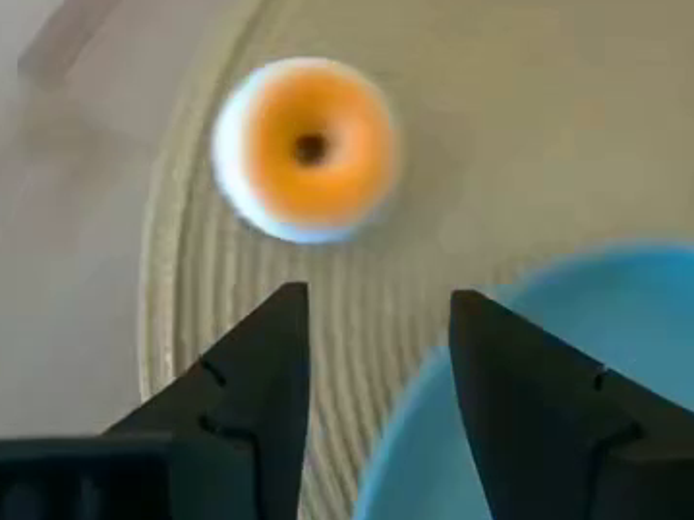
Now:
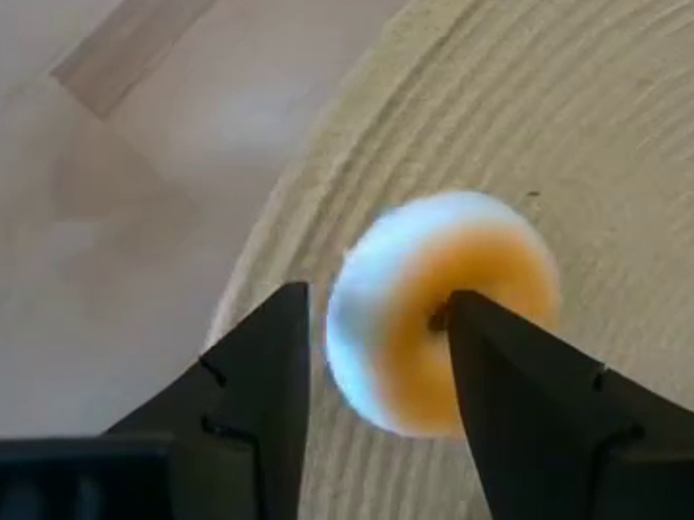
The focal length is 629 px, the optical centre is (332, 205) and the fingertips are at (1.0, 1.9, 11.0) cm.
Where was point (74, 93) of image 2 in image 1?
[30, 79]
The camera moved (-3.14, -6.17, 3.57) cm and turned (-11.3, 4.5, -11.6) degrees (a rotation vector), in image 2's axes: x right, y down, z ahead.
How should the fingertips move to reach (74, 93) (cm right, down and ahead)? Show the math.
Same point in image 1: (30, 79)
Lens distortion: small
Corrected for the turn = (30, 79) rotated by (11.3, -4.5, 11.6) degrees = (-9, -138)
Parallax in y = -138 - 93 = -231 px
Pixels from centre = -138 - 205 = -343 px
Depth = (focal length × move down - pixels from centre × move ahead) / parallax = (629 × (-6.17) - (-343) × 3.57) / (-231) = (-3880.93 - (-1224.51)) / (-231) = -2656.42 / (-231) = 11.5 cm
Right of the camera = (x - centre x) × depth / focal length = (74 - 332) × 11.5 / 629 = -4.7 cm
Down from the camera = (y - centre y) × depth / focal length = (93 - 205) × 11.5 / 629 = -2.0 cm
From the fingertips = (right, down, depth) - fingertips = (-4.7, -2.0, 11.5) - (1.0, 1.9, 11.0) = (-5.7, -3.9, 0.5) cm
If I closed now, would that point be between the fingertips? no
